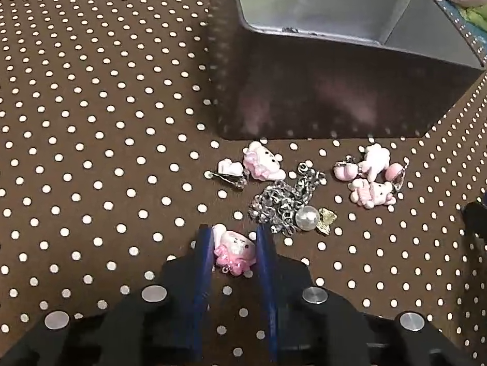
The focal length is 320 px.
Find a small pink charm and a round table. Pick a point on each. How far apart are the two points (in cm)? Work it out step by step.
Small pink charm: at (233, 253), depth: about 13.1 cm
Round table: at (55, 117), depth: about 15.2 cm
Offset in the image plane: about 11.4 cm
Depth offset = 15.2 - 13.1 = 2.1 cm
Distance = sqrt(offset in the image plane^2 + depth offset^2) = sqrt(11.4^2 + 2.1^2) = 11.6 cm
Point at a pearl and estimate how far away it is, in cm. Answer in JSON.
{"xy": [309, 217], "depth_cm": 14.0}
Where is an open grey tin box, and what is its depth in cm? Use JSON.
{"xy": [339, 75], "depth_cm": 13.0}
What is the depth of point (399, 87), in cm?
14.1
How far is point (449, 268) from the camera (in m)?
0.145
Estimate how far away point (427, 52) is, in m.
0.182
